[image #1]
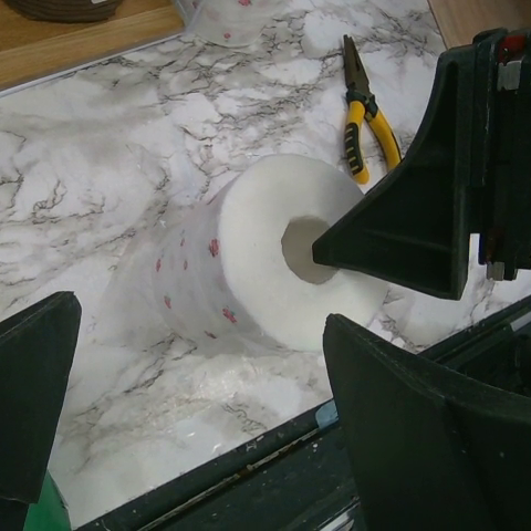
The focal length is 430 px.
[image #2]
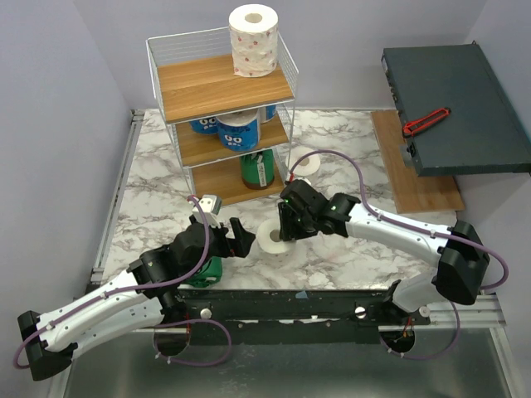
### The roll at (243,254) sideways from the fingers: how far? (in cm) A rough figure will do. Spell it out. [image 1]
Right: two centimetres

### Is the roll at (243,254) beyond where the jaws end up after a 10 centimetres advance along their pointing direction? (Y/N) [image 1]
N

